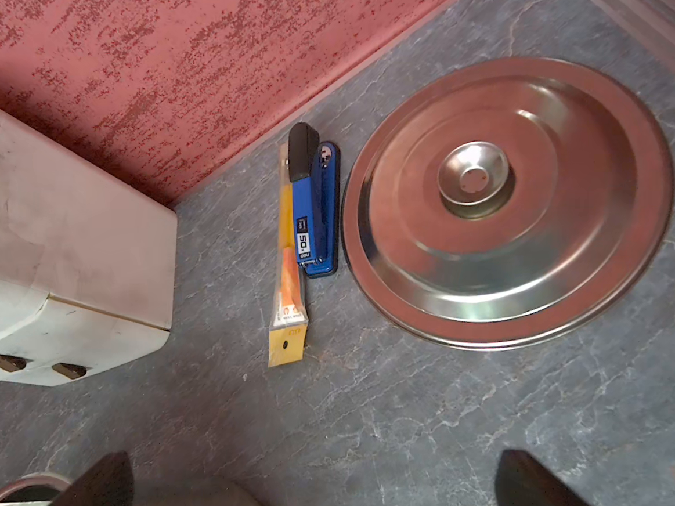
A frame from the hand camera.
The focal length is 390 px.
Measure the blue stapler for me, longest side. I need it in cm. ~14.7 centimetres
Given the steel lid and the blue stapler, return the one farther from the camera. the blue stapler
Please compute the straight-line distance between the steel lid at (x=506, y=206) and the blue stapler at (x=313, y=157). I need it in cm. ~18.9 centimetres
